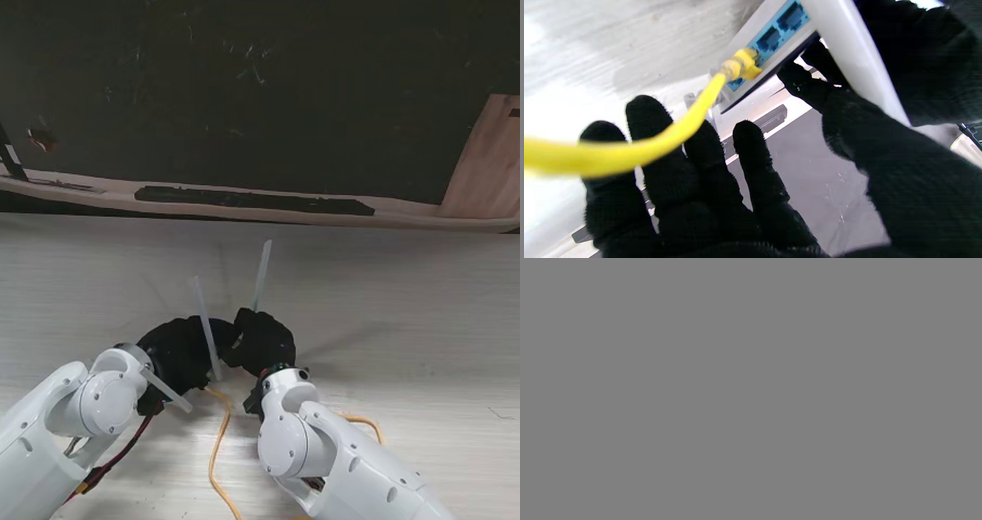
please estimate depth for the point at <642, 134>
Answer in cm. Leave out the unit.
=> 8.3
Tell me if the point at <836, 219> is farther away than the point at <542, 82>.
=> Yes
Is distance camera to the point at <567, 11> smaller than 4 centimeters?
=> No
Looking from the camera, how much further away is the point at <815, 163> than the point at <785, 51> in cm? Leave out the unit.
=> 47.0
